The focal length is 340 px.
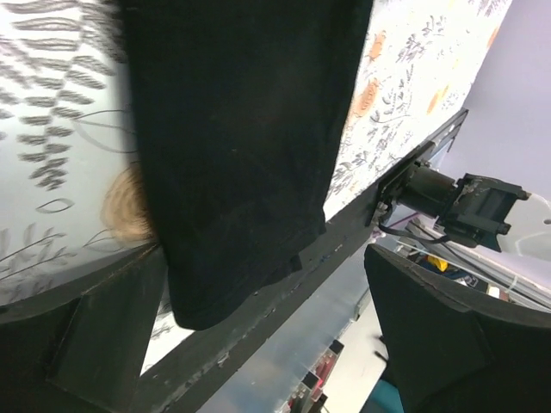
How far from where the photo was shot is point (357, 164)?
30.8cm

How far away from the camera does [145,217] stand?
13.6cm

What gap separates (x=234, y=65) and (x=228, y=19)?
0.052ft

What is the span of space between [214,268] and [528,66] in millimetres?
661

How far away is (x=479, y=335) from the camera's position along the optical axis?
6.9cm

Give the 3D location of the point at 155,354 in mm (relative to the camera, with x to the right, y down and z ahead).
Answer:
(-65, 84, 193)

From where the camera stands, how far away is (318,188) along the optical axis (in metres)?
0.221

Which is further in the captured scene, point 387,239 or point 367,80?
point 387,239

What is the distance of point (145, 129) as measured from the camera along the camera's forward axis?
0.113 metres

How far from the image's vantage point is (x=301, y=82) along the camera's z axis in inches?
6.43

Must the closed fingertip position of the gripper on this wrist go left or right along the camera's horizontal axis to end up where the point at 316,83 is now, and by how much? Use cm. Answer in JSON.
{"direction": "right", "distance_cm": 2.6}

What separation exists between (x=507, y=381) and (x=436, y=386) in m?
0.028

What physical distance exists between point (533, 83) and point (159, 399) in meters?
0.712

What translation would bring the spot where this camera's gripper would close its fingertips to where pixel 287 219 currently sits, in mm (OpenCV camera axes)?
(12, -12, 56)

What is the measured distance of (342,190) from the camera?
1.011 feet

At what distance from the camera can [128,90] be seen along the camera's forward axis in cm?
10.4

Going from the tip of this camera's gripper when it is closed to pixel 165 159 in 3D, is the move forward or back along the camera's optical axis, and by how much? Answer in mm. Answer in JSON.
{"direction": "back", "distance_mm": 27}

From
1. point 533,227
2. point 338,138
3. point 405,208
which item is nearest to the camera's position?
point 338,138

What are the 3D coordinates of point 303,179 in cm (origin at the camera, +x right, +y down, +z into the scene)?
(2.1, -1.8, 20.0)

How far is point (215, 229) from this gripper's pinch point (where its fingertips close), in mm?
27

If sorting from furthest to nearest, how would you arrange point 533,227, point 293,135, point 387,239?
point 387,239 > point 533,227 > point 293,135

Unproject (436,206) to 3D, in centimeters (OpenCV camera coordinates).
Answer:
(22.6, -0.4, 45.0)

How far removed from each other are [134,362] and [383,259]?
96 millimetres

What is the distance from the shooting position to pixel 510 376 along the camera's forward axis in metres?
0.061

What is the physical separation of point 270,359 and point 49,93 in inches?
14.99

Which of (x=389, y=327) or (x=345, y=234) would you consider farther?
(x=345, y=234)

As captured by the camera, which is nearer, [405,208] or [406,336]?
[406,336]
